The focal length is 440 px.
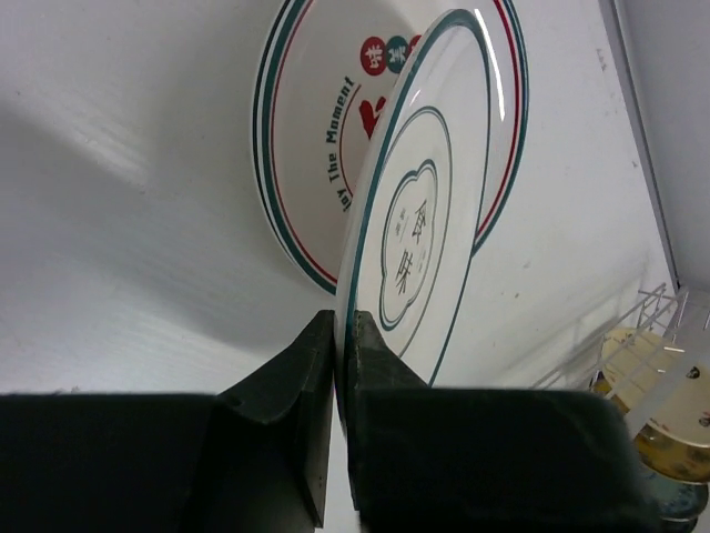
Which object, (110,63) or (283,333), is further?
(283,333)

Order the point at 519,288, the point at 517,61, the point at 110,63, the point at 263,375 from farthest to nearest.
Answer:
the point at 519,288 > the point at 517,61 > the point at 110,63 > the point at 263,375

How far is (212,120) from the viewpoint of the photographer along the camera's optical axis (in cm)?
16.9

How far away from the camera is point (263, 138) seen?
0.172 metres

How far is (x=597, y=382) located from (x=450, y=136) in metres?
0.413

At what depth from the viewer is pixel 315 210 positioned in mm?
196

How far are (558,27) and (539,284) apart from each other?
0.203 metres

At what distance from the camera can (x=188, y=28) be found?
6.05 inches

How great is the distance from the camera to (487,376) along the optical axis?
1.234 feet

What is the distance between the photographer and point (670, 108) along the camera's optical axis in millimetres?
456

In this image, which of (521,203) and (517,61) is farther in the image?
(521,203)

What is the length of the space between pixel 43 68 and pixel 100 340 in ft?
0.315

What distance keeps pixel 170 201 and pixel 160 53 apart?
52 mm

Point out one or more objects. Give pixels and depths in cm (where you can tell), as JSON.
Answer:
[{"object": "tilted plate", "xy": [416, 239]}, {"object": "printed plate", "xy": [316, 133], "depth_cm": 18.3}]

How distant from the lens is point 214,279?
19.0cm

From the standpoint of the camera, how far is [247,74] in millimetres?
172

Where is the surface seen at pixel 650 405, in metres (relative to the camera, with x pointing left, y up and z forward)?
(-0.308, -0.140, 0.451)

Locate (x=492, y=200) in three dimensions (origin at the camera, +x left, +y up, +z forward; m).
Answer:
(-0.084, 0.045, 0.270)
